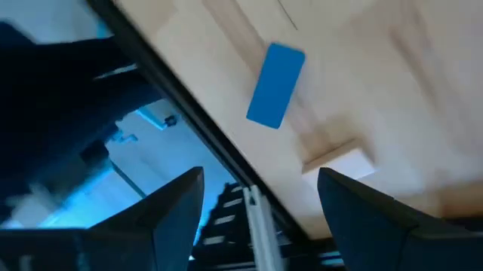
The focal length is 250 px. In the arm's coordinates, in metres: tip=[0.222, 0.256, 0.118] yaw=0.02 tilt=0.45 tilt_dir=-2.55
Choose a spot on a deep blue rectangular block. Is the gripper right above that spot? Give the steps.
Deep blue rectangular block: pixel (284, 59)
Going straight down, the gripper lands at: (310, 77)
Error right in the image ≈ -0.023 m
Error up in the image ≈ 0.015 m
Image right, in the arm's axes = (cos(yaw), sin(yaw)) = (cos(0.02), sin(0.02)) = (1.000, 0.020)
Image up, in the arm's axes = (-sin(yaw), cos(yaw)) = (-0.020, 1.000)
Move = error right × image right + error up × image up = -0.023 × (1.000, 0.020) + 0.015 × (-0.020, 1.000) = (-0.023, 0.015) m
New position = tip + move = (0.222, 0.256) + (-0.023, 0.015) = (0.199, 0.271) m
Length of the move = √((-0.023)² + 0.015²) = 0.027 m
Lined up (within 0.02 m)? 0.027 ≥ 0.02, so no
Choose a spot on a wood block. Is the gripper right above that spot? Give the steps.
Wood block: pixel (348, 160)
Going straight down, the gripper lands at: (310, 77)
Error right in the image ≈ 0.047 m
Error up in the image ≈ -0.070 m
Image right, in the arm's axes = (cos(yaw), sin(yaw)) = (cos(0.02), sin(0.02)) = (1.000, 0.020)
Image up, in the arm's axes = (-sin(yaw), cos(yaw)) = (-0.020, 1.000)
Move = error right × image right + error up × image up = 0.047 × (1.000, 0.020) + (-0.070) × (-0.020, 1.000) = (0.048, -0.069) m
New position = tip + move = (0.222, 0.256) + (0.048, -0.069) = (0.270, 0.187) m
Length of the move = √(0.048² + (-0.069)²) = 0.084 m
Lined up (within 0.02 m)? 0.084 ≥ 0.02, so no
